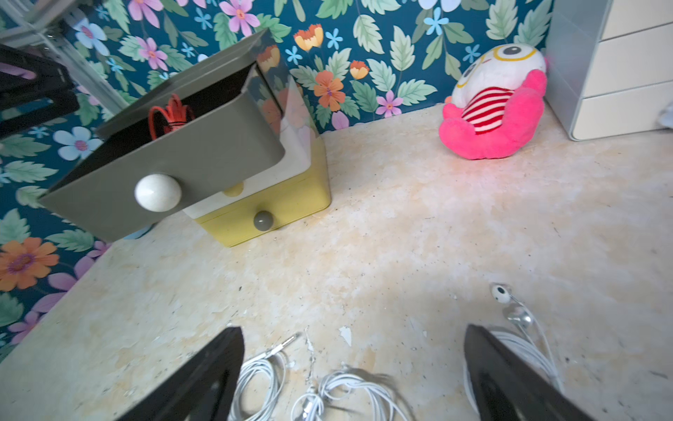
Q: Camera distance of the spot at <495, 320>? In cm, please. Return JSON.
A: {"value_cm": 20.6}
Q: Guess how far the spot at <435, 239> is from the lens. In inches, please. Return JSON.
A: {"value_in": 10.9}
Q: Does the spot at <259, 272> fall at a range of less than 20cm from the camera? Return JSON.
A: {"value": false}
